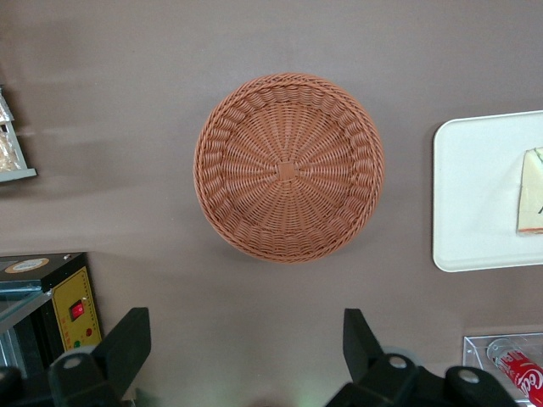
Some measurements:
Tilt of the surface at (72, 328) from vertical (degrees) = 1
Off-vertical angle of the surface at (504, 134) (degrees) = 90
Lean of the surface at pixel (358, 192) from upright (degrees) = 35
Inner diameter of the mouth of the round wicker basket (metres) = 0.275
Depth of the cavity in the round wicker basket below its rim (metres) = 0.046
